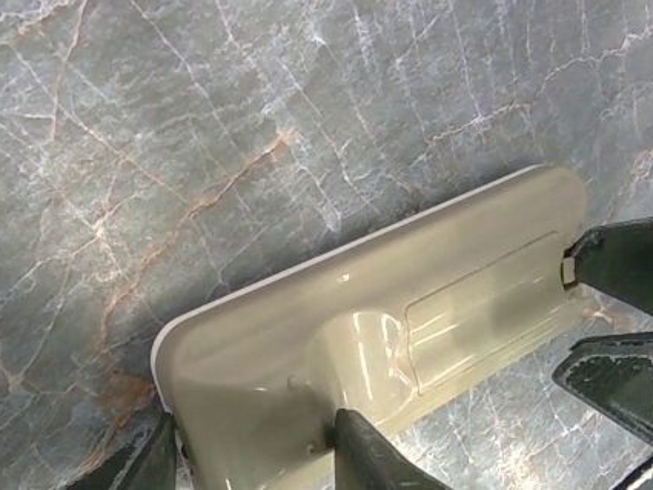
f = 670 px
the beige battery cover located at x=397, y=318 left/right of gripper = Right
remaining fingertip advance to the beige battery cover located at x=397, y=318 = 0.021 m
